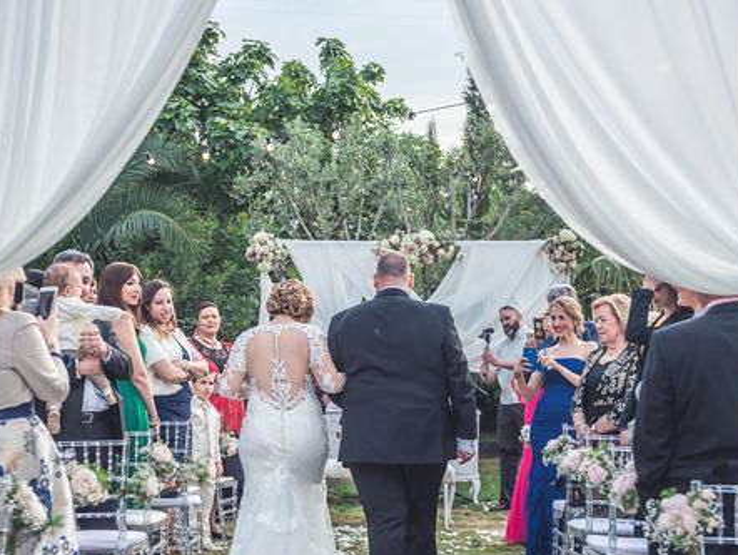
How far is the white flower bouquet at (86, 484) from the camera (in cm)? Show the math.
Opposite edges: (77, 462), (87, 506)
Actual size ≈ 21.0 cm
Size in the image = √((87 − 77)² + (506 − 462)²) = 45 px
Focal length ≈ 1230 px
Depth = focal length × actual size / size in the image = 1230 × 21.0 / 45 = 574.0 cm
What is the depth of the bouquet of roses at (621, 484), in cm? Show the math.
Opposite edges: (628, 462), (631, 514)
Actual size ≈ 22.2 cm
Size in the image = √((631 − 628)² + (514 − 462)²) = 52 px
Depth = focal length × actual size / size in the image = 1230 × 22.2 / 52 = 525.1 cm
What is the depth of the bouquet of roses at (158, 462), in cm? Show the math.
Opposite edges: (149, 444), (174, 477)
Actual size ≈ 23.8 cm
Size in the image = √((174 − 149)² + (477 − 444)²) = 41 px
Depth = focal length × actual size / size in the image = 1230 × 23.8 / 41 = 714.0 cm
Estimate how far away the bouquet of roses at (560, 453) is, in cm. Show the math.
Opposite edges: (543, 463), (575, 439)
Actual size ≈ 23.5 cm
Size in the image = √((575 − 543)² + (463 − 439)²) = 40 px
Depth = focal length × actual size / size in the image = 1230 × 23.5 / 40 = 722.6 cm
